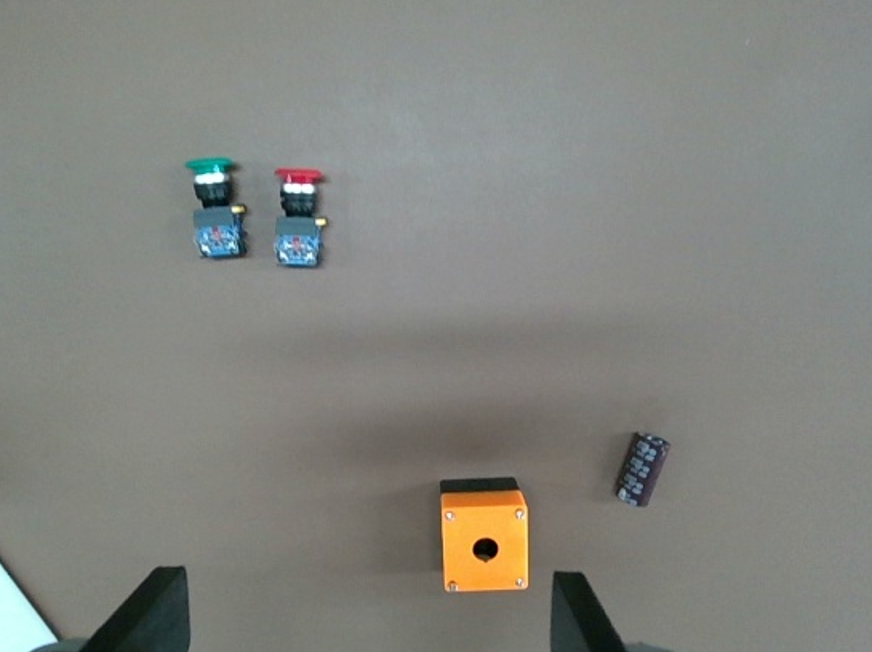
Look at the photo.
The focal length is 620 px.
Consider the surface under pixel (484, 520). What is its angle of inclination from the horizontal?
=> 4°
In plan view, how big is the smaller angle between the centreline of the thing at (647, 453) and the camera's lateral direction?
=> 72°
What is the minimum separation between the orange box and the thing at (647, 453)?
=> 0.091 meters
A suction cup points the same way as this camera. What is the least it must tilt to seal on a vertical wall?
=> 81°
